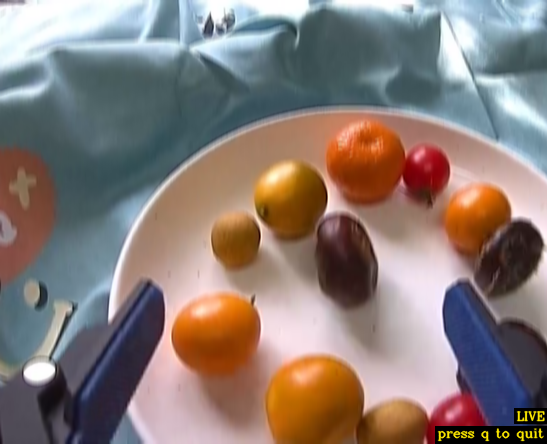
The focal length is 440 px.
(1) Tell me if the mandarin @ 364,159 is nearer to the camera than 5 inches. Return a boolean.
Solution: false
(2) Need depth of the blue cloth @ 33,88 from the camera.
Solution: 8.9 inches
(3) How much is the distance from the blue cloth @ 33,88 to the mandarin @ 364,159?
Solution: 8.0 inches
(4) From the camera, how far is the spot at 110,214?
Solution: 9.9 inches
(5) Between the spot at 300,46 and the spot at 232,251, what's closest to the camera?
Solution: the spot at 232,251
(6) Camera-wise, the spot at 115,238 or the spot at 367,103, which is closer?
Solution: the spot at 115,238
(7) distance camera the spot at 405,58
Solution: 11.9 inches
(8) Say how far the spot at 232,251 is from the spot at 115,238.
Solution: 2.9 inches
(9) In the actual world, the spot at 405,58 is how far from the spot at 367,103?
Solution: 1.9 inches
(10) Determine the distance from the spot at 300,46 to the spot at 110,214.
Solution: 6.9 inches
